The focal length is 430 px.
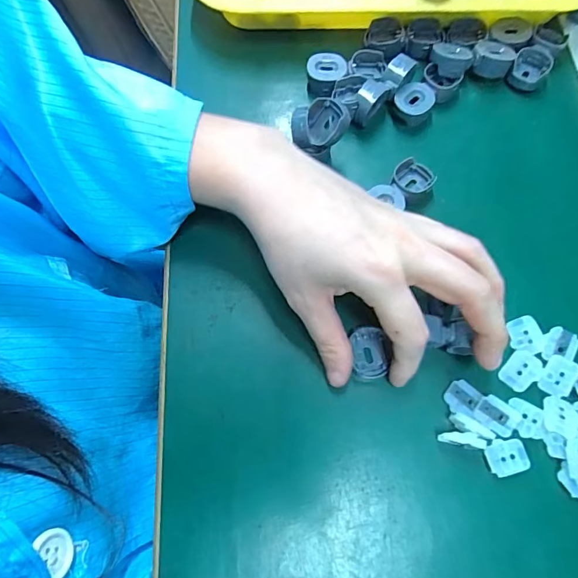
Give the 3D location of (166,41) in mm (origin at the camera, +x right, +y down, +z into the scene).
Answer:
(-120, -242, 420)

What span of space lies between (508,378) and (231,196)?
184mm

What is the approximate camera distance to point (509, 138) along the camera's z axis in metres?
0.312

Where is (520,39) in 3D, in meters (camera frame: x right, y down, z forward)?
(0.168, -0.181, 0.312)

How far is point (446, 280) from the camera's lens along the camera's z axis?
202mm

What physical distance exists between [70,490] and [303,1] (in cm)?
32.4

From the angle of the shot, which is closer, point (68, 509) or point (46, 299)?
point (68, 509)

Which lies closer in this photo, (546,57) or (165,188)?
(165,188)

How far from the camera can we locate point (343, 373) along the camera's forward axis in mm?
232

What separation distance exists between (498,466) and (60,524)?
0.210 m

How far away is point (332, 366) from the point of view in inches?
9.08

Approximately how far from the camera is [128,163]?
227mm

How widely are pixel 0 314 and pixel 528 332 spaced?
0.893 feet

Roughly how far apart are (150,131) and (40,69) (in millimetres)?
74

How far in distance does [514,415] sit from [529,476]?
0.032m

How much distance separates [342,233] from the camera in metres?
0.201

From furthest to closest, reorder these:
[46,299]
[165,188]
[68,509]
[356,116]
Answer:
1. [356,116]
2. [165,188]
3. [46,299]
4. [68,509]

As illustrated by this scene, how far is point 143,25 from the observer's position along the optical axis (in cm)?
38.3

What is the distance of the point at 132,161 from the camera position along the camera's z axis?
0.734 ft

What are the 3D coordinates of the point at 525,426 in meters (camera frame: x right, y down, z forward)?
(0.127, 0.074, 0.230)

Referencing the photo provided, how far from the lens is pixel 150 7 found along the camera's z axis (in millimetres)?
388

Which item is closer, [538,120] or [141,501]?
[141,501]

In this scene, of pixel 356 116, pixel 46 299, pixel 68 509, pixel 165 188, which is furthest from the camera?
pixel 356 116
